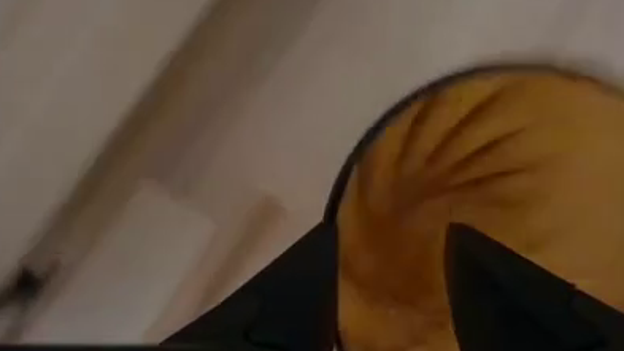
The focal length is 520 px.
- Give me the range from the camera to pixel (124, 337).
A. 16.4 inches
B. 9.8 inches
- B.
- In terms of distance to the camera, which is greater: pixel (215, 321) or pixel (292, 259)?
A. pixel (215, 321)
B. pixel (292, 259)
- B.
- How far into the scene is pixel (569, 11), counting from the camera?
A. 22.7 inches
B. 11.2 inches
- B.
